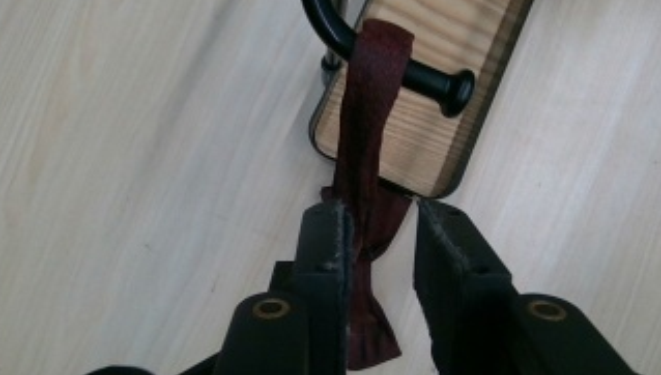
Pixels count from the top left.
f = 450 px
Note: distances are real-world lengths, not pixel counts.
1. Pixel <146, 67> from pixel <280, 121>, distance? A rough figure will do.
10 centimetres
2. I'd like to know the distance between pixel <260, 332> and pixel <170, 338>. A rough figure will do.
26 centimetres
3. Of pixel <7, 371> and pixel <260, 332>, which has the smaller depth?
pixel <260, 332>
